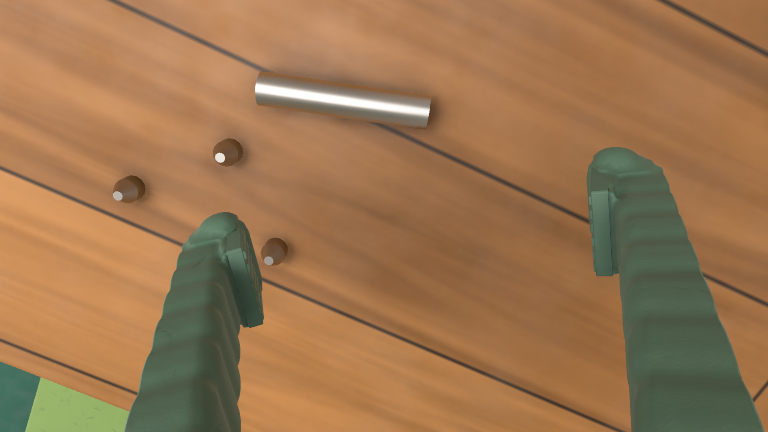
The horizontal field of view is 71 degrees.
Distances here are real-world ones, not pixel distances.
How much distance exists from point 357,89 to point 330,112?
0.020m

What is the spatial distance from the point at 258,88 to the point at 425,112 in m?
0.096

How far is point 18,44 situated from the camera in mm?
325

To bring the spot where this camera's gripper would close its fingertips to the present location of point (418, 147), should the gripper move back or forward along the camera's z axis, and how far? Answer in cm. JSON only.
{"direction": "forward", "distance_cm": 10.2}

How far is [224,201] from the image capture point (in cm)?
35.2

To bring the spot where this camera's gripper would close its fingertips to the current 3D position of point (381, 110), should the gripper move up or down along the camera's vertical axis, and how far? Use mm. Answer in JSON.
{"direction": "up", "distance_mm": 64}

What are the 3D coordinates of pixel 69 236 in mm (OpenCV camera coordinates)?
(-212, 14, 365)

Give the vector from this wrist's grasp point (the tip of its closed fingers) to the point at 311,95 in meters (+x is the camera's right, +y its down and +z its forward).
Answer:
(-0.055, -0.073, 0.075)

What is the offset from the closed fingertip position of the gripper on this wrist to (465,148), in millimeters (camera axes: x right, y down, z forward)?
(36, -46, 101)

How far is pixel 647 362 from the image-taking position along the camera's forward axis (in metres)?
0.100

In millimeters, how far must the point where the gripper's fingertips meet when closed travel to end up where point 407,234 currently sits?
121

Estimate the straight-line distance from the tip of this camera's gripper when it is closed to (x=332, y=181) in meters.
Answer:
0.124

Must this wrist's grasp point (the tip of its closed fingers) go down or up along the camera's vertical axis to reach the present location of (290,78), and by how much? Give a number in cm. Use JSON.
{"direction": "up", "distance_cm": 8.3}

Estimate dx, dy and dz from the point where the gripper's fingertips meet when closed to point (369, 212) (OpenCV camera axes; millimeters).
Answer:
(-23, -6, 117)

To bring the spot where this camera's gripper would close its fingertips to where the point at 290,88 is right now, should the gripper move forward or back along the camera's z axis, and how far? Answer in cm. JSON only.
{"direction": "forward", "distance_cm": 7.5}

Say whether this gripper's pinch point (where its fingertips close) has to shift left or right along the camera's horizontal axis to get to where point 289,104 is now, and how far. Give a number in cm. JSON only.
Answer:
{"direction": "left", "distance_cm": 6.9}

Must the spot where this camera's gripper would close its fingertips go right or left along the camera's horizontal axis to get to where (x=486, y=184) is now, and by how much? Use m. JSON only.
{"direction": "right", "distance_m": 0.051}

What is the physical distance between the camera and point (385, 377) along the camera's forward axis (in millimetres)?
390

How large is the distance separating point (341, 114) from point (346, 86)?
16 millimetres

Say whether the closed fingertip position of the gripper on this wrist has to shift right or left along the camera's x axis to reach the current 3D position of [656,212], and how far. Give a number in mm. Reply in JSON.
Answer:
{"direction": "right", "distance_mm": 69}
